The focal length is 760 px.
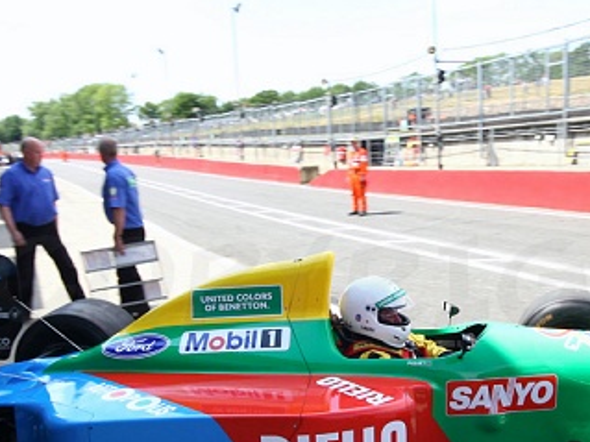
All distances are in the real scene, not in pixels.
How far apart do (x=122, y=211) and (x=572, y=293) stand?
462 cm

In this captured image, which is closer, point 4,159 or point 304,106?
point 304,106

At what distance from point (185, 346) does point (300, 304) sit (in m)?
0.57

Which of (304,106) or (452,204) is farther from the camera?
(304,106)

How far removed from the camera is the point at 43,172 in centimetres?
784

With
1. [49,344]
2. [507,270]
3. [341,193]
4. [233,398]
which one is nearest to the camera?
[233,398]

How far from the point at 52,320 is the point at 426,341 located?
2462 millimetres

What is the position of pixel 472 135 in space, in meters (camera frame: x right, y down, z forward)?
(6.00, -2.85, 25.37)

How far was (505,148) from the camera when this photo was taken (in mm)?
23007

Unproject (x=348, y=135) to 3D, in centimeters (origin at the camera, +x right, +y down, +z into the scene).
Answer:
(255, -388, 3535)

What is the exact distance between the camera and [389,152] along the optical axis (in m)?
30.4

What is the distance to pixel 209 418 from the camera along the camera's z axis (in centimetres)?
302

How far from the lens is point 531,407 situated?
325cm

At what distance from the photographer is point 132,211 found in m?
7.76

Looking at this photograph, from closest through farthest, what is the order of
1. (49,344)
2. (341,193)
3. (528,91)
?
1. (49,344)
2. (528,91)
3. (341,193)

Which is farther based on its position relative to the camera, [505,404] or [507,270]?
[507,270]

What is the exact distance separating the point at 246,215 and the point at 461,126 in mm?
9774

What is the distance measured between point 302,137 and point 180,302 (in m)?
38.0

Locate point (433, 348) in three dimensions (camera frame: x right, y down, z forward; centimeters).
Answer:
(70, 64, 372)

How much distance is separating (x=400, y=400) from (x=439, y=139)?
2361 cm

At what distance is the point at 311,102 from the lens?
3982 centimetres

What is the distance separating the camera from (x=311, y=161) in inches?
1532

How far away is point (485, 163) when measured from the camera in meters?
23.7
